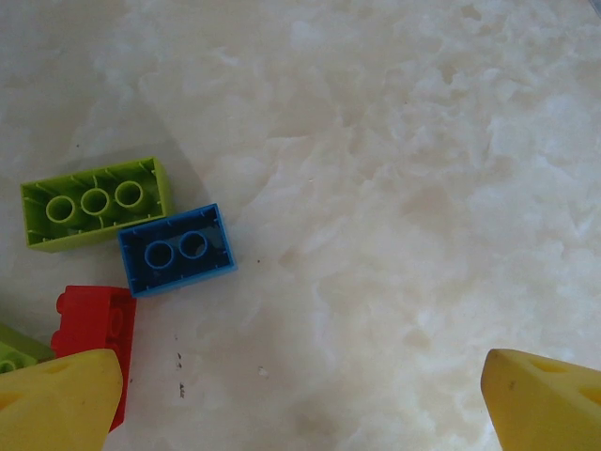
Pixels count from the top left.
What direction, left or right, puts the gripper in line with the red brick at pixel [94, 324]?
Left
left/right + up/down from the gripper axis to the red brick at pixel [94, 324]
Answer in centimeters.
8.7 centimeters to the left, 3.1 centimeters down
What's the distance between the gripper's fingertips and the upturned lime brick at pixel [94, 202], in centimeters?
About 14.1 centimeters
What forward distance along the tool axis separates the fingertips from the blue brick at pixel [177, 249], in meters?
About 0.085 meters
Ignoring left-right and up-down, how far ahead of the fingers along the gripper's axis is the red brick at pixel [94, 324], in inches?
About 2.1 inches
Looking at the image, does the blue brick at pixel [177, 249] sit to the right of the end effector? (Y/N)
N
